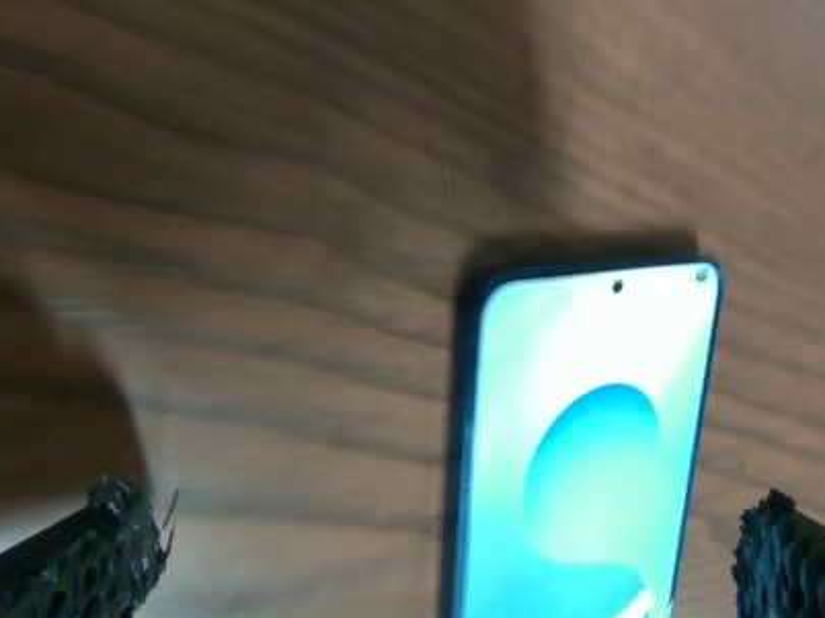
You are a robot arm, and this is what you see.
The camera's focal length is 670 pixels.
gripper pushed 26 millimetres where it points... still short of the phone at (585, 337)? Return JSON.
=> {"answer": true}
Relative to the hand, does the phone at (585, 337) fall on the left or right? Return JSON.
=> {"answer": "right"}
